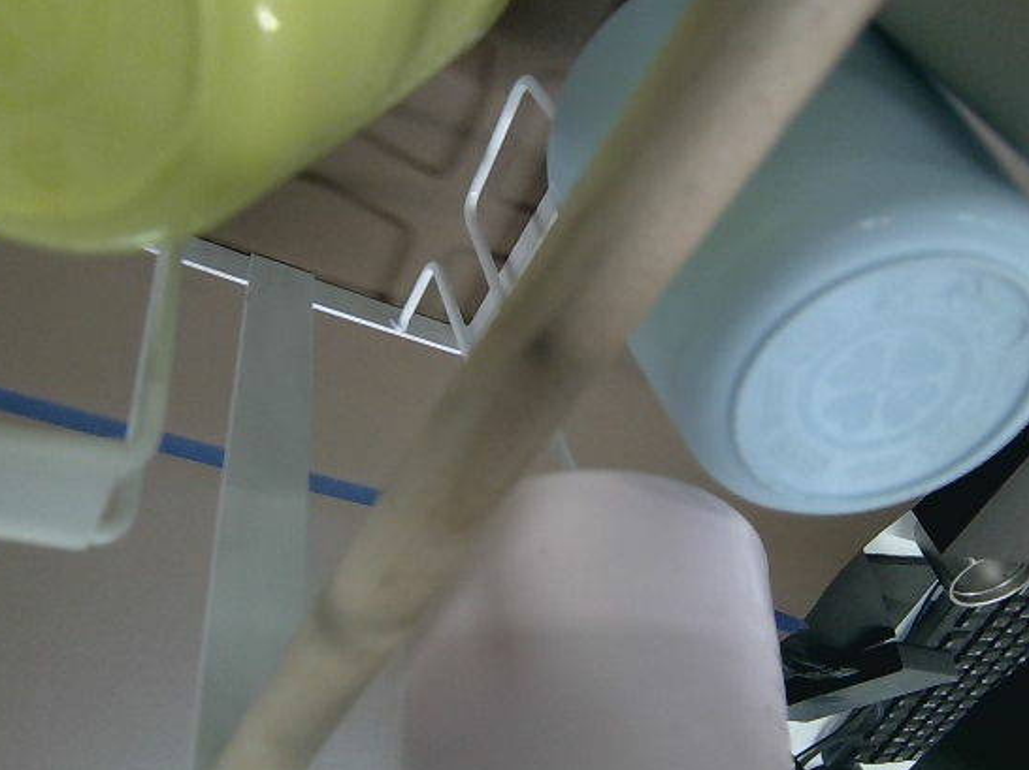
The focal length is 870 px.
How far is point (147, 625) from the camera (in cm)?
38.0
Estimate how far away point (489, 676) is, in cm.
12.3
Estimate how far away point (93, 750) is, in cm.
43.8
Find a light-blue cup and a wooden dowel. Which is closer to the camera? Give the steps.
Light-blue cup: at (867, 326), depth ≈ 11.4 cm
Wooden dowel: at (771, 21), depth ≈ 7.0 cm
Compare the depths: 7.0 < 11.4
Answer: wooden dowel
